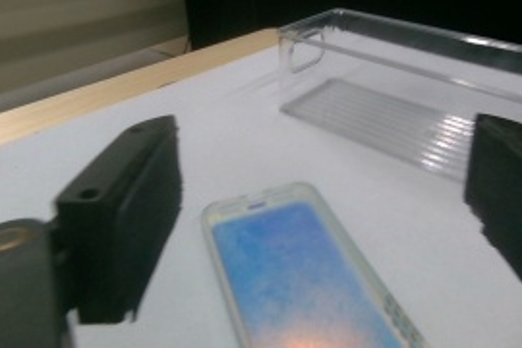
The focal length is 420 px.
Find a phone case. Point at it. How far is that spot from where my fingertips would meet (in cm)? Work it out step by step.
Where the fingertips would meet: pixel (318, 144), depth ≈ 11.4 cm
Phone case: pixel (252, 205), depth ≈ 26.2 cm
Forward = object depth - fingertip depth = 26.2 - 11.4 = 14.8 cm
Right of the fingertips ≈ -2.9 cm
Down from the fingertips ≈ 4.8 cm
Distance = √(forward² + right² + down²) = √(14.8² + (-2.9)² + 4.8²) = 15.8 cm
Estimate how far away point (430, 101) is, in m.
0.28
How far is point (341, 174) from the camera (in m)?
0.29
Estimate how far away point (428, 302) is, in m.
0.20
